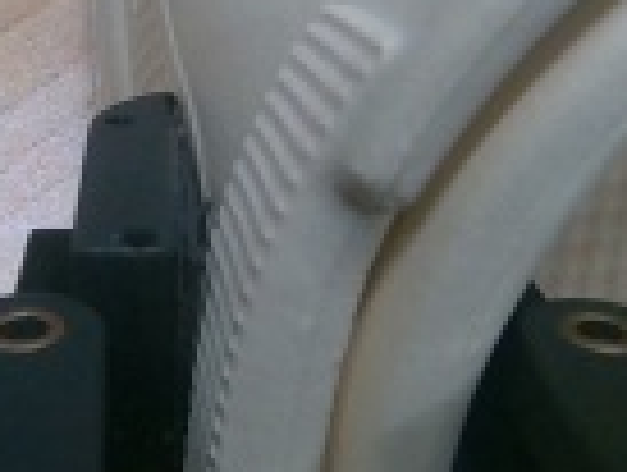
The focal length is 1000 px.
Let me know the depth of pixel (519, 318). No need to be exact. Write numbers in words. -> eight centimetres
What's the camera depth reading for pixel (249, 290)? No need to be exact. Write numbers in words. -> seven centimetres
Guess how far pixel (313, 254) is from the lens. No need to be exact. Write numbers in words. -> seven centimetres
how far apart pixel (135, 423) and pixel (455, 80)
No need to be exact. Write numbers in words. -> four centimetres
